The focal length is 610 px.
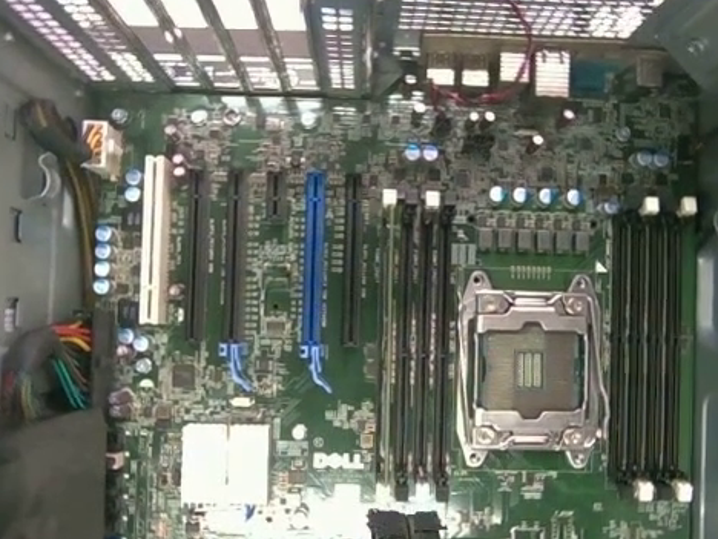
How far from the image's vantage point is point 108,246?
31.8 centimetres

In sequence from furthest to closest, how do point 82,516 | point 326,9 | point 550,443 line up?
point 550,443 → point 82,516 → point 326,9

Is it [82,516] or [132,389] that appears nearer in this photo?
[82,516]

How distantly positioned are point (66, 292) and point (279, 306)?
107 millimetres

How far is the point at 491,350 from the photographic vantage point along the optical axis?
0.318 meters

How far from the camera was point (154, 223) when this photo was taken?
31.5 cm

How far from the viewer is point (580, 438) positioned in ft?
1.026

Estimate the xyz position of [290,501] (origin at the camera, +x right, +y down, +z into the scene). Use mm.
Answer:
(-36, 123, 314)

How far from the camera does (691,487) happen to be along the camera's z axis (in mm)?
298

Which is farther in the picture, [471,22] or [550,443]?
[550,443]

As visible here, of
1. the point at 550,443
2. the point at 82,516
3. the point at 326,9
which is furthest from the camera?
the point at 550,443

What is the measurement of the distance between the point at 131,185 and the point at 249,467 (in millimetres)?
160

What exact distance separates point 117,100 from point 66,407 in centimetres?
16.3

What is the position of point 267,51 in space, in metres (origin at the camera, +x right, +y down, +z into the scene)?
(-0.041, -0.099, 0.282)

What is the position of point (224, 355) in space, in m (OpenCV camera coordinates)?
(-0.068, 0.044, 0.308)

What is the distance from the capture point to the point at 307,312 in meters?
0.317

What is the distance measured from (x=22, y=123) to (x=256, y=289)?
5.14 inches

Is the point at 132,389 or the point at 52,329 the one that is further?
the point at 132,389

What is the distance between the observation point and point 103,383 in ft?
0.998

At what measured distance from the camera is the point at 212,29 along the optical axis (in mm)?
264

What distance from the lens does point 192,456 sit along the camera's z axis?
1.010 feet

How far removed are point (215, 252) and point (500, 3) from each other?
7.27 inches

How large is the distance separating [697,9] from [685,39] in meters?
0.019
